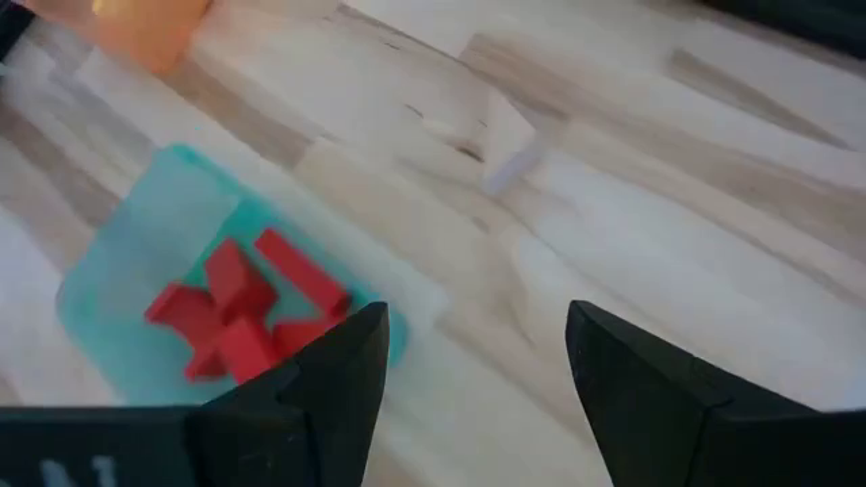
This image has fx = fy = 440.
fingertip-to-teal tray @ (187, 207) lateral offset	left 18 cm
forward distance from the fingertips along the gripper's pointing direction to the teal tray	19 cm
